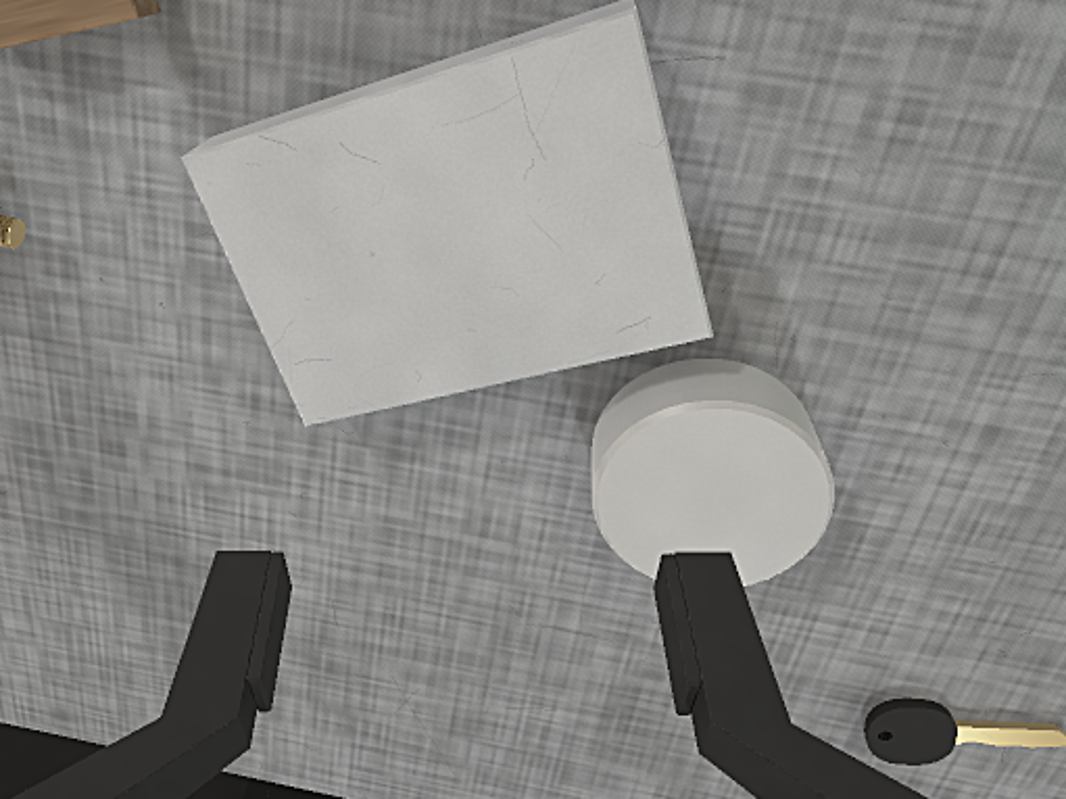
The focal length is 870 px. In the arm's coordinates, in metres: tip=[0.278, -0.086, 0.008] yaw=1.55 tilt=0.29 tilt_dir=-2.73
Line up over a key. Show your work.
Key: pixel (941, 733)
Where the gripper would land: (506, 368)
Gap right in the picture ≈ 0.127 m
Gap up in the picture ≈ -0.124 m
Picture right, in the arm's axes = (cos(yaw), sin(yaw)) = (cos(1.55), sin(1.55)) = (0.021, 1.000)
Picture up, in the arm's axes = (-sin(yaw), cos(yaw)) = (-1.000, 0.021)
Move = gap right × picture right + gap up × picture up = 0.127 × (0.021, 1.000) + (-0.124) × (-1.000, 0.021) = (0.127, 0.124) m
Target = tip + move = (0.278, -0.086) + (0.127, 0.124) = (0.405, 0.038) m
Length of the move = √(0.127² + 0.124²) = 0.177 m
Lined up to begin with (within 0.02 m)? 0.177 ≥ 0.02, so no
